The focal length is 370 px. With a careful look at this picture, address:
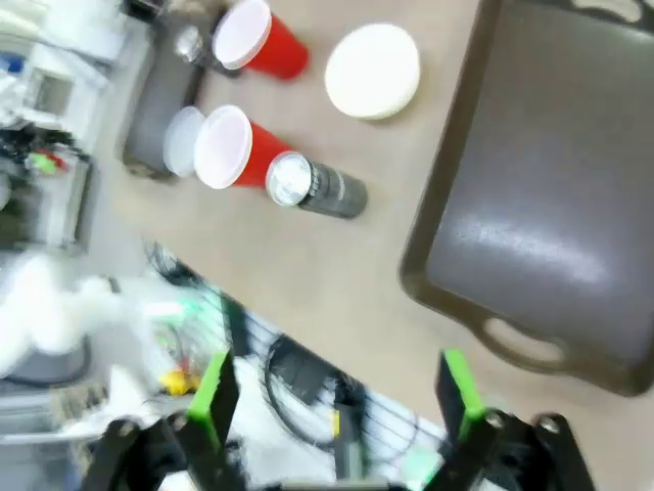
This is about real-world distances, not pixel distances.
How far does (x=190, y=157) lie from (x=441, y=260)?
483 millimetres

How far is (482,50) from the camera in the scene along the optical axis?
1.113 feet

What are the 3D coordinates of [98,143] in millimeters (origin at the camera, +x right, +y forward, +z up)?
(-2270, 3007, 1069)

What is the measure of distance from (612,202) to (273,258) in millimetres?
422

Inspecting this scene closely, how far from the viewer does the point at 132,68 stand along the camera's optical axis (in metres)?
2.755

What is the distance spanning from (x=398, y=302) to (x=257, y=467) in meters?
0.617

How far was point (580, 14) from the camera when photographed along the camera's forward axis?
277 mm

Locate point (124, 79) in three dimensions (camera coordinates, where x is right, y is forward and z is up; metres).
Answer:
(-1.962, 2.852, 1.645)

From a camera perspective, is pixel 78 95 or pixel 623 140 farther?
pixel 78 95

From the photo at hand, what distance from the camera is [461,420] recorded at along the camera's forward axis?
0.321ft

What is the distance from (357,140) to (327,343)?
25.4cm

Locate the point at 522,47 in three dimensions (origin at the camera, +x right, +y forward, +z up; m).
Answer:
(0.205, 0.320, 0.222)

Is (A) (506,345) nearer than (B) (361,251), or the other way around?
(A) (506,345)

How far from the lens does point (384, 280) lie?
16.34 inches

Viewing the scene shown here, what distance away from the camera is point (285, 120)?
506 mm

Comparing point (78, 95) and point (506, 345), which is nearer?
point (506, 345)

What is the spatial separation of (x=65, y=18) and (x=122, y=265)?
233.8 cm

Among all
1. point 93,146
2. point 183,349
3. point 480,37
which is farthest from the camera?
point 93,146

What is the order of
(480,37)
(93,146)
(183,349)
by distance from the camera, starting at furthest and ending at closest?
(93,146) > (183,349) > (480,37)

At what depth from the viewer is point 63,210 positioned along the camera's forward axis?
123.59 inches

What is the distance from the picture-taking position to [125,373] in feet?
3.385

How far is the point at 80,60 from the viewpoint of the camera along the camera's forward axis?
253.9 centimetres

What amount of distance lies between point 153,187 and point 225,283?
31.9cm
